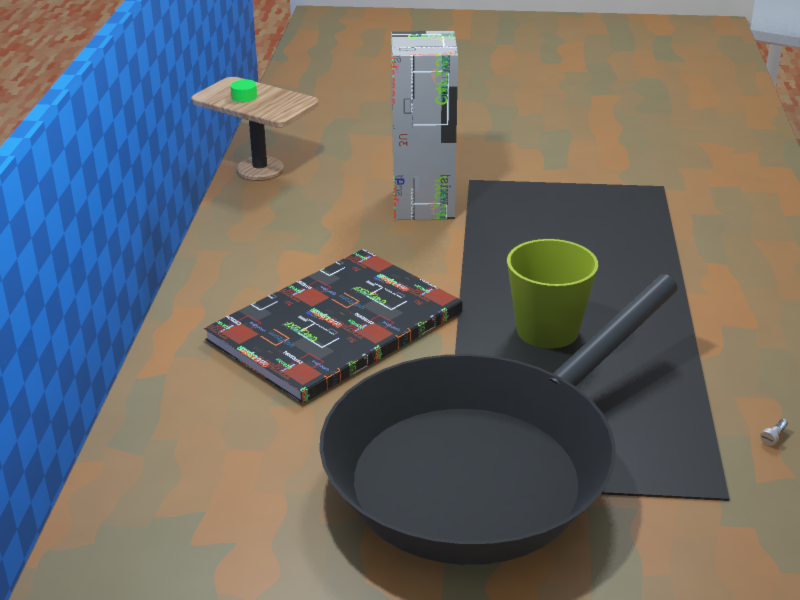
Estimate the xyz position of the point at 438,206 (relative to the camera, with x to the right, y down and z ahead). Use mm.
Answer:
(44, -107, 1385)

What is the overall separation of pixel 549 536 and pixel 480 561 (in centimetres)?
5.6

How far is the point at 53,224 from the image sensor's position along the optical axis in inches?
46.45

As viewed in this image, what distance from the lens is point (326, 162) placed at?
152.0cm

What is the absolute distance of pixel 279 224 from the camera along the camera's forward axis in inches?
54.63

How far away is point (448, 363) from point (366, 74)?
780 millimetres

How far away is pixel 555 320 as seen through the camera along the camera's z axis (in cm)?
114.8

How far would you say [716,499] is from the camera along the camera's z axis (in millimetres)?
994

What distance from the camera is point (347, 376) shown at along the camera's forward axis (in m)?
1.13

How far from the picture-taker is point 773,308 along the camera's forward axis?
123.3cm

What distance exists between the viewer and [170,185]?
5.204 feet

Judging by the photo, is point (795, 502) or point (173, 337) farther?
point (173, 337)

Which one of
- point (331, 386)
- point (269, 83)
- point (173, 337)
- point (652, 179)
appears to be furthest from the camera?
point (269, 83)

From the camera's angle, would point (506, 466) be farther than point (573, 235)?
No

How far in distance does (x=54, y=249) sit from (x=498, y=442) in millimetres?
476

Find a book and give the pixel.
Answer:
(332,324)

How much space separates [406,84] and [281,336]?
322 mm

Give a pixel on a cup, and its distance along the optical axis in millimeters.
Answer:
(545, 303), 1135 millimeters

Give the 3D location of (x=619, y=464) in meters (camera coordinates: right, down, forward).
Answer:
(0.186, 0.139, 1.029)
